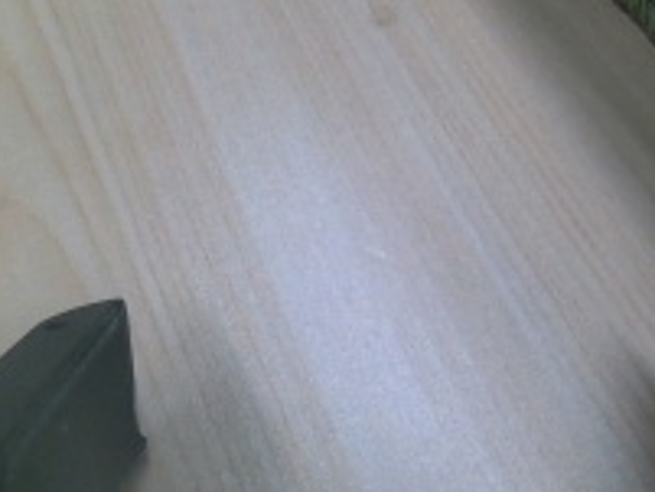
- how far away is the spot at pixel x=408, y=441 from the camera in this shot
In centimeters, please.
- 10.1 centimeters
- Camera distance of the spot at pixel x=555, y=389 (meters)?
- 0.104 meters
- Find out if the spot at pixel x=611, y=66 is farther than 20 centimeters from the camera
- Nope
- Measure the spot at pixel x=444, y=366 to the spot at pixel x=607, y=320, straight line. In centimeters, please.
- 2.7 centimeters
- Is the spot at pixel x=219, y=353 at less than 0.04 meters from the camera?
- Nope
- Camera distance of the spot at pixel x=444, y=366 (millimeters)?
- 107 millimeters
